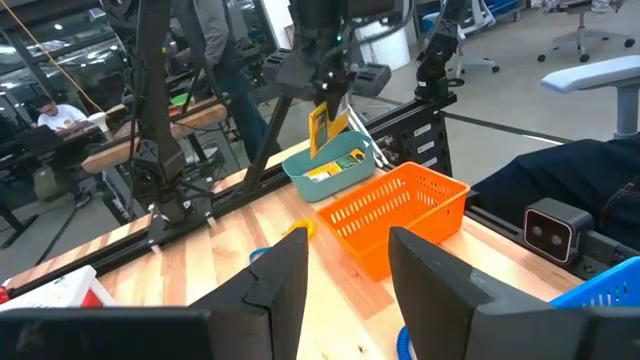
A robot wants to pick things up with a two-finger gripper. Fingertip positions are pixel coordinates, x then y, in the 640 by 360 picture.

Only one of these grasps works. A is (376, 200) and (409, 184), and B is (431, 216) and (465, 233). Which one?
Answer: B

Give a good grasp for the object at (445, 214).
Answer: [[415, 232], [430, 249]]

